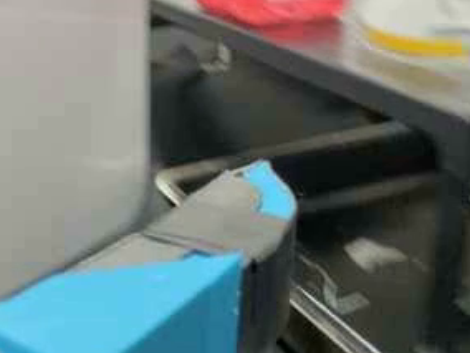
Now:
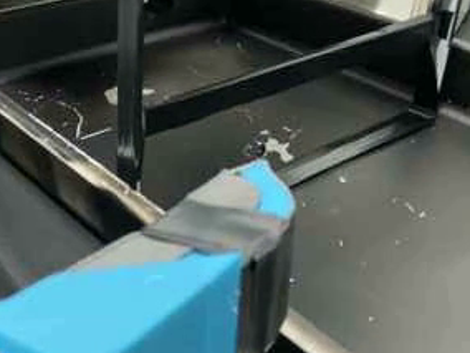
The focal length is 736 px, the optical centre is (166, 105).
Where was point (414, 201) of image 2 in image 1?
out of view
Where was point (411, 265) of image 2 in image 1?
out of view
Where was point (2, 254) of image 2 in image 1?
out of view
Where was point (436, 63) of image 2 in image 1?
out of view
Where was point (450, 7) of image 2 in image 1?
out of view
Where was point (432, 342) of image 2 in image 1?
out of view
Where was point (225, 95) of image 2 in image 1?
out of view
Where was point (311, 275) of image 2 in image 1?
out of view
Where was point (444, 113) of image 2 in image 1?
out of view
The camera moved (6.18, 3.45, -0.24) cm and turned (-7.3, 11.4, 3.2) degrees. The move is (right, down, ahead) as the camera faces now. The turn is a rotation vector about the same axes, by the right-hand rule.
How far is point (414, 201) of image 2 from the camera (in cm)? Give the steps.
Same point in image 1: out of view, so can't triangulate
Estimated depth ≈ 37.3 cm
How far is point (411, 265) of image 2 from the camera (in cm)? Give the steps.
Same point in image 1: out of view, so can't triangulate
Estimated depth ≈ 32.7 cm
